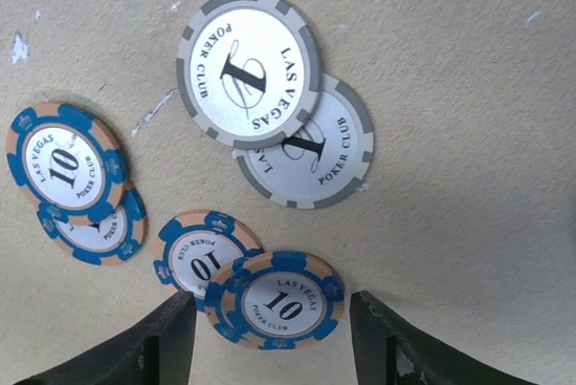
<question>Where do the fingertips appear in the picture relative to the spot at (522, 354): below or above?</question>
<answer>above</answer>
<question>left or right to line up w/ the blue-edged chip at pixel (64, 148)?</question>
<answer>left</answer>
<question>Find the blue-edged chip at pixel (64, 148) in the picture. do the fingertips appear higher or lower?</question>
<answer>lower</answer>
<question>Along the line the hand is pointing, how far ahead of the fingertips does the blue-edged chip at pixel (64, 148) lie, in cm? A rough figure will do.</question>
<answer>3 centimetres</answer>
